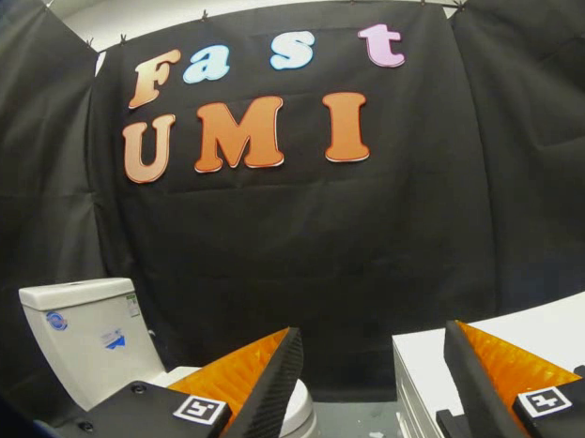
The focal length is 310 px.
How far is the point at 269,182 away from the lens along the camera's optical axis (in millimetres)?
1249

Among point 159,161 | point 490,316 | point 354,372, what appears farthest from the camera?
point 159,161

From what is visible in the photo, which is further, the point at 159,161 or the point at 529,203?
the point at 159,161

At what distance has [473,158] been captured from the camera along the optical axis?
1.082 metres

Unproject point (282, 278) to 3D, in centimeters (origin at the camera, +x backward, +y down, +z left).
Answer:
(-123.0, 27.3, 4.9)

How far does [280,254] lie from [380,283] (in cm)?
42.0

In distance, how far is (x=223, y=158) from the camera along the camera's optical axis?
50.86 inches

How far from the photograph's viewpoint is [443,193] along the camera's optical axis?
111.1 centimetres

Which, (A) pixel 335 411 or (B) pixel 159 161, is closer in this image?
(A) pixel 335 411

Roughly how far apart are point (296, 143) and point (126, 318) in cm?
97.0

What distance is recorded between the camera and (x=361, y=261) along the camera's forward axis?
1.168m

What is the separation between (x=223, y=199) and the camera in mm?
1283

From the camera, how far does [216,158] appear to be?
129.1 cm

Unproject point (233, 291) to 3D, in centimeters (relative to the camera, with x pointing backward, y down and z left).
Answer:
(-128.3, 35.1, 26.6)

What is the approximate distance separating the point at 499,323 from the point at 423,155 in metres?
0.856

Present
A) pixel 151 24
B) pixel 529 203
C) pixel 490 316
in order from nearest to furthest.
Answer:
pixel 529 203 → pixel 490 316 → pixel 151 24

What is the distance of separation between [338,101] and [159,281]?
4.109 ft

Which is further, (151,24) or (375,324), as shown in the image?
(151,24)

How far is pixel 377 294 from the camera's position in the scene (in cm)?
115.0

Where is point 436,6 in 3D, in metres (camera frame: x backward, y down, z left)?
(-1.142, -1.341, -0.677)

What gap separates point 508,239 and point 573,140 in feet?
1.728

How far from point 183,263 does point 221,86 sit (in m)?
0.929

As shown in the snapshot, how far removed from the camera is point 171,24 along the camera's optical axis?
148.9 cm
